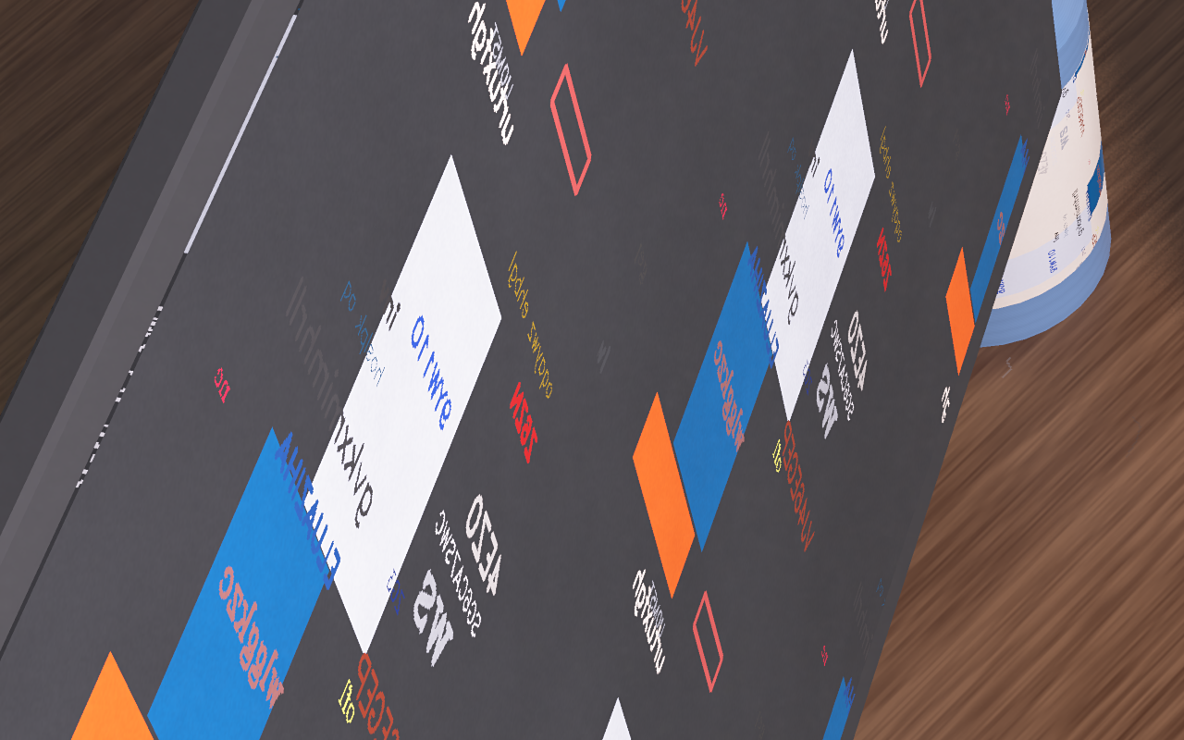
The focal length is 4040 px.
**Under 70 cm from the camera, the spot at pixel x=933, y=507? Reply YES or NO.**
NO

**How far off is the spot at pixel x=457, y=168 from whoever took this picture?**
about 54.6 cm

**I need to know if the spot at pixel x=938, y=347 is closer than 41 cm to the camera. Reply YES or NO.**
NO

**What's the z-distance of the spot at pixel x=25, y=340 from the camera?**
about 104.6 cm

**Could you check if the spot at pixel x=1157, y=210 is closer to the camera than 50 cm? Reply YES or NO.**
NO

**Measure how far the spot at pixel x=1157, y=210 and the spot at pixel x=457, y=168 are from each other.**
about 49.0 cm

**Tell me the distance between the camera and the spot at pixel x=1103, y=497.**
about 96.1 cm

